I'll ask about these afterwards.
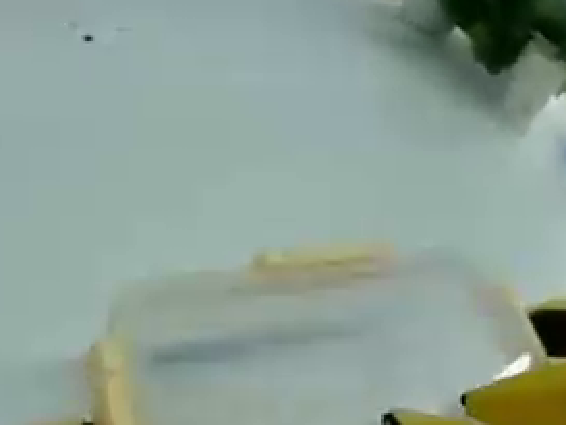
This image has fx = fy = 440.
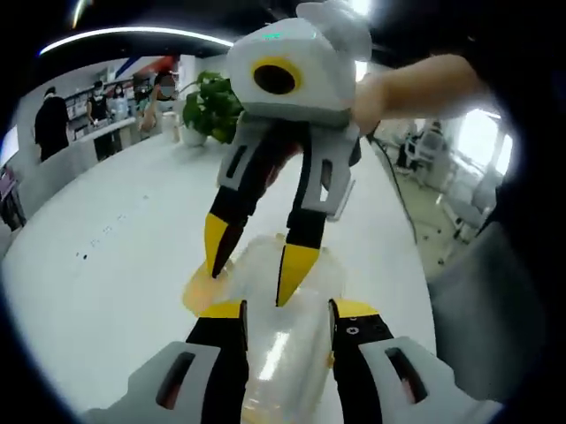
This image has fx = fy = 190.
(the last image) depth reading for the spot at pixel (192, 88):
47 cm
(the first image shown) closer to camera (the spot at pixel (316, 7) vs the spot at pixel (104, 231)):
the spot at pixel (104, 231)
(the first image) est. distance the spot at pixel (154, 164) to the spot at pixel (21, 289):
12 cm
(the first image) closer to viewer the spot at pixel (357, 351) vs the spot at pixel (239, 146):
the spot at pixel (357, 351)
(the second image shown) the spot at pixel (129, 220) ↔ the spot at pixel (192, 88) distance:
48 cm
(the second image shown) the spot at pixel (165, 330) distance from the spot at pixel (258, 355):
11 cm
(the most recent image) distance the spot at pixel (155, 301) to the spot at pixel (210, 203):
23 cm
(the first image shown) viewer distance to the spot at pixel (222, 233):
26 cm
